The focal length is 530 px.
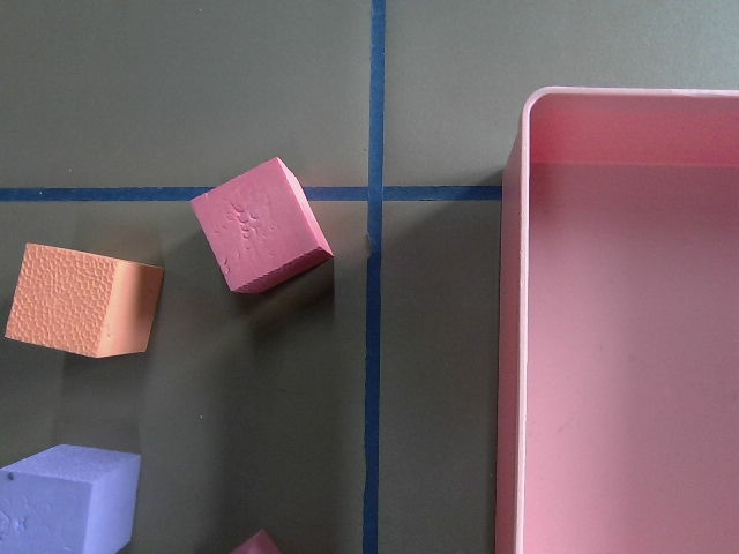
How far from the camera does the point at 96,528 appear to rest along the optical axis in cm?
32.4

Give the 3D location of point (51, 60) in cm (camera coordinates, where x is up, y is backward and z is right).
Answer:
(16.0, -39.7, -23.8)

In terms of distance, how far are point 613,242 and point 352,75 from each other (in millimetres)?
214

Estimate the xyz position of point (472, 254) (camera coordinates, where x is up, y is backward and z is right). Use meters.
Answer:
(0.014, -0.367, 0.070)

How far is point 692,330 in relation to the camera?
0.351 m

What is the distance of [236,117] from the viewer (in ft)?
1.261

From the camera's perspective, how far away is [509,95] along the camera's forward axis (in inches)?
14.64

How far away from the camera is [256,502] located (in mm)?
367

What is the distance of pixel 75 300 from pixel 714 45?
1.477 ft

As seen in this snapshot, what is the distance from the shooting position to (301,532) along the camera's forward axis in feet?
1.192

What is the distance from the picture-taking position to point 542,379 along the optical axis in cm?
35.6

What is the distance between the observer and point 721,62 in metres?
0.364

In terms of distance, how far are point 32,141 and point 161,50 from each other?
0.383 feet

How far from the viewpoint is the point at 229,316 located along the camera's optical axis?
376 millimetres

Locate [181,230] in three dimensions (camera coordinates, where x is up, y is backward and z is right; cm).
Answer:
(3.2, -38.2, -13.5)

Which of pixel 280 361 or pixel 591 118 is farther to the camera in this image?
pixel 280 361

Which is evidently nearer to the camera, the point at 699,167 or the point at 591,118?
the point at 591,118

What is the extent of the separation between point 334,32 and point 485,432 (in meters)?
0.299

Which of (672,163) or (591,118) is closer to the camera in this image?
(591,118)

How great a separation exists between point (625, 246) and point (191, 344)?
305 mm

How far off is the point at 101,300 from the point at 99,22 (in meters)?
0.221
